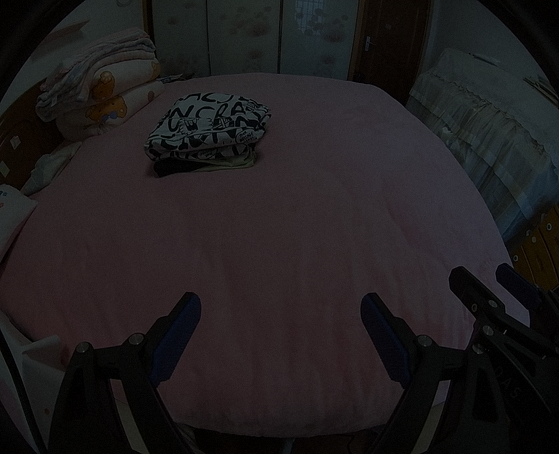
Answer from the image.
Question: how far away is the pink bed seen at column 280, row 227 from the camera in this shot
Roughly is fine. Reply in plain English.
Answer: That's 0.35 m.

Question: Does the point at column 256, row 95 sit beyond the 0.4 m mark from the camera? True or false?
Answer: True

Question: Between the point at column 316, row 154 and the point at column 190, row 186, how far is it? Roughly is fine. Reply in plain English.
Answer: ~0.31 m

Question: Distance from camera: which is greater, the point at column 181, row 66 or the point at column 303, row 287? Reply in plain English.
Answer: The point at column 181, row 66 sits farther back.

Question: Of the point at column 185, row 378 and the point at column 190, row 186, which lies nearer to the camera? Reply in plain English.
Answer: The point at column 185, row 378 is closest.

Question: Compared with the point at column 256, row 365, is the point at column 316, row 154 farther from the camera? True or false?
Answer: True

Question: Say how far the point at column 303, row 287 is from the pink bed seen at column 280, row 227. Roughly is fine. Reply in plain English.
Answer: They're about 0.11 m apart.

